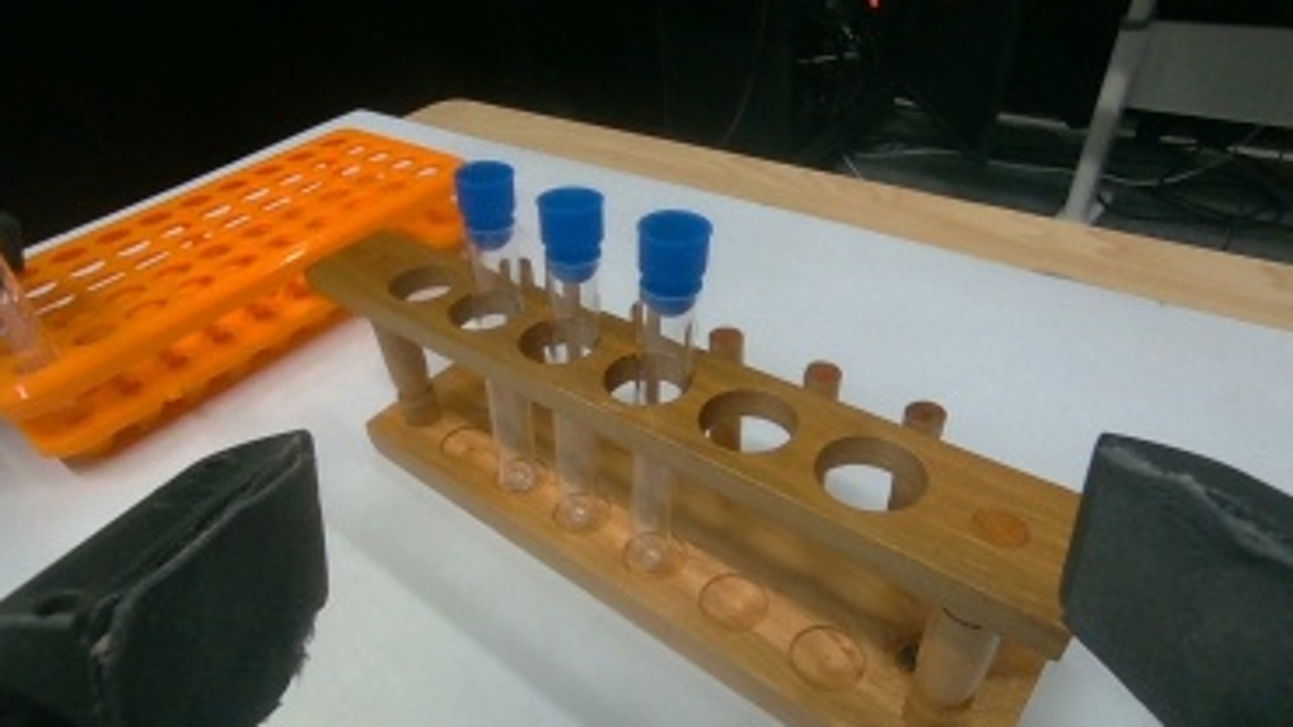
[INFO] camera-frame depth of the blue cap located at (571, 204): 7.1 in
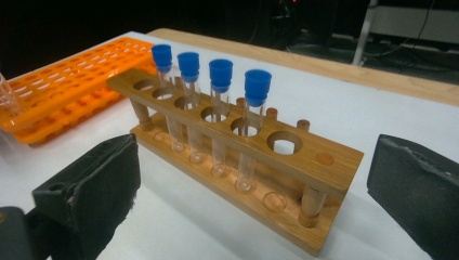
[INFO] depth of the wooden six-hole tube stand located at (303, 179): 5.4 in
